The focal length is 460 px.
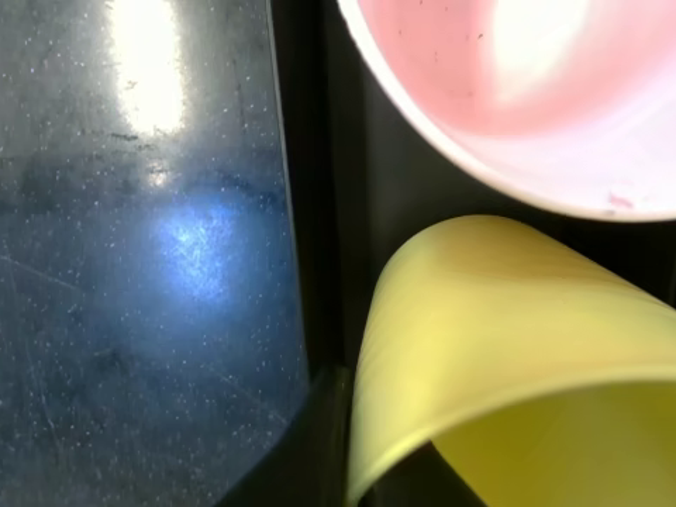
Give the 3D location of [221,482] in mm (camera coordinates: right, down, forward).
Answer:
(-16, 31, 62)

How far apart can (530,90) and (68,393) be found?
0.176 m

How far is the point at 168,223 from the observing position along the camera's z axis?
0.468 feet

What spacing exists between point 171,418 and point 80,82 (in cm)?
11.4

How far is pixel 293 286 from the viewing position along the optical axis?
14.9 cm

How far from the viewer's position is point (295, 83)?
5.05 inches

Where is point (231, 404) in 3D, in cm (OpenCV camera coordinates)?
(-3.7, 5.3, 15.9)

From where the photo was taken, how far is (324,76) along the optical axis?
129mm

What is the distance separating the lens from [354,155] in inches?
5.29

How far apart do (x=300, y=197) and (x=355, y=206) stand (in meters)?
0.017

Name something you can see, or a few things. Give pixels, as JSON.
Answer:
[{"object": "tilted yellow cup", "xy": [526, 351]}, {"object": "pink cup", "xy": [596, 97]}]

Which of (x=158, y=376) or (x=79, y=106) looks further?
(x=158, y=376)

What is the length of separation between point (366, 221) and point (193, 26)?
0.075 meters

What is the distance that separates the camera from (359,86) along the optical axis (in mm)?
129

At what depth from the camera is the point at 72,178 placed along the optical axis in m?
0.138

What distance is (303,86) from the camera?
0.422 feet
